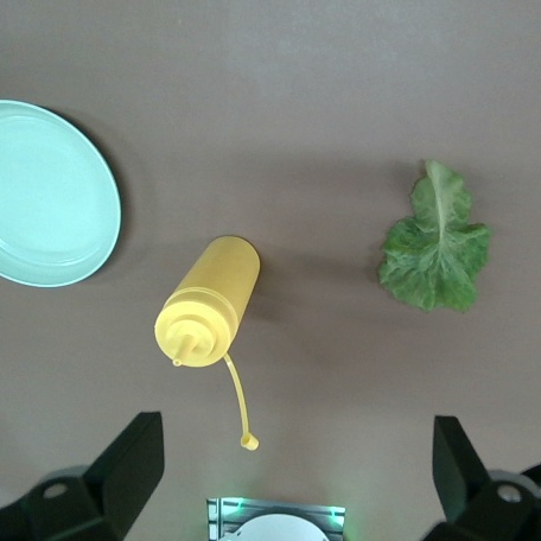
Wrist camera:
Compute the distance along the gripper's forward axis from the finger tips to the lettuce at (437, 250). Answer in cm.
32.9cm
Which way and how far, horizontally and vertically, to line the fingers up with the lettuce at (437, 250), in cm?
12.5cm right, 3.0cm up
